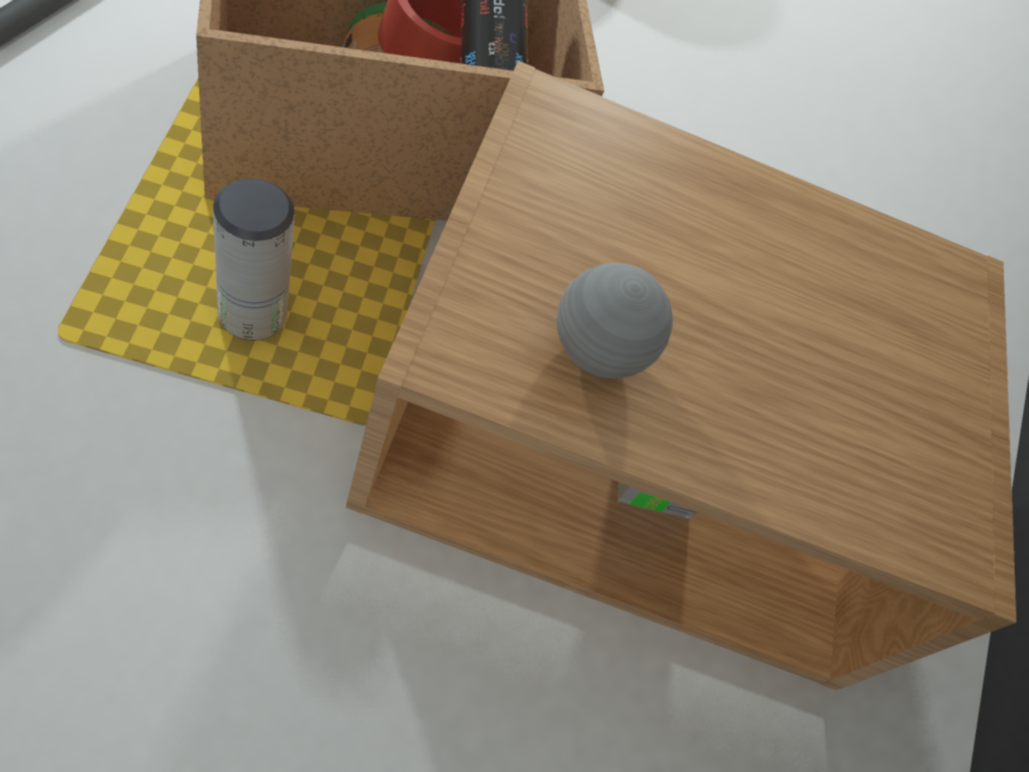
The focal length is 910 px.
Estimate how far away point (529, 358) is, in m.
0.538
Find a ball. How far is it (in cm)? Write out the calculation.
Pixel: (614, 320)
Edges: (556, 320), (671, 320)
Span in the image = 671 - 556 = 115 px
Real span ≈ 6.4 cm
Distance = focal length × real span / span in the image = 910 × 6.4 / 115 = 50.6 cm
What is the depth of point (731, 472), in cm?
53.4
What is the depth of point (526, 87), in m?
0.653
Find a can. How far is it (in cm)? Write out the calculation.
Pixel: (253, 257)
Edges: (215, 259), (291, 259)
Span in the image = 291 - 215 = 76 px
Real span ≈ 5.1 cm
Distance = focal length × real span / span in the image = 910 × 5.1 / 76 = 61.1 cm
